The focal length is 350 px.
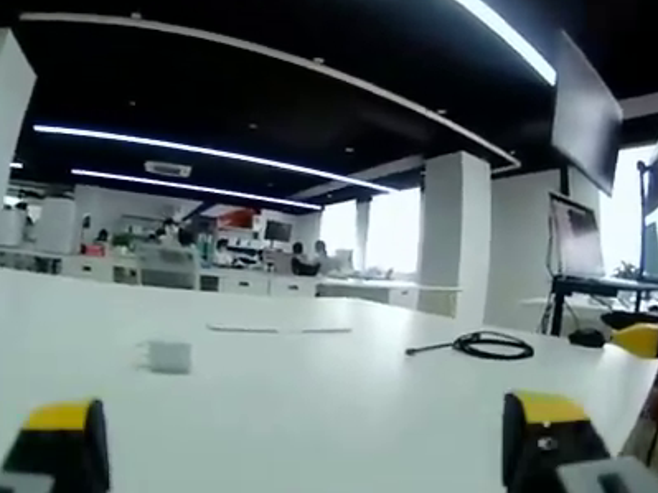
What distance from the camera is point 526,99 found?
125.98 inches

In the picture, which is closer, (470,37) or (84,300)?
(84,300)

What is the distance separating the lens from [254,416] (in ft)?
0.877

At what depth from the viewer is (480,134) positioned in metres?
4.160

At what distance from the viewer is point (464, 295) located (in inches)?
174.16

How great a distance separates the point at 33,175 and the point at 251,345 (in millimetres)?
6844

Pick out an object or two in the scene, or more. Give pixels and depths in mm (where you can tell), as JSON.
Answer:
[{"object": "black coiled Type-C cable", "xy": [479, 342]}, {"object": "white desk", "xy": [294, 393], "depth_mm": 337}, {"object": "small white charger adapter", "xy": [169, 358], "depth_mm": 333}]

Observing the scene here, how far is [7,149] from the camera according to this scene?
7.041ft

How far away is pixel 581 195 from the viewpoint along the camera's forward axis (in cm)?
396.0

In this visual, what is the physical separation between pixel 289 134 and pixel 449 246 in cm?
269.7

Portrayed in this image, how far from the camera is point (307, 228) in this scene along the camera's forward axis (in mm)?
6461

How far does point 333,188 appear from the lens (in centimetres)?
628.5

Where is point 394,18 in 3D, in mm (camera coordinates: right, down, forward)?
(566, -1809, 2320)

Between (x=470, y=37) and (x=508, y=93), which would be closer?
(x=470, y=37)

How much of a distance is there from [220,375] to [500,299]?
5.568 meters

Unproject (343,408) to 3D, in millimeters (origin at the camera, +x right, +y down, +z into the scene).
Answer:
(16, 154, 306)

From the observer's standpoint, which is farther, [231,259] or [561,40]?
[231,259]

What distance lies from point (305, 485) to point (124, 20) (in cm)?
309.0
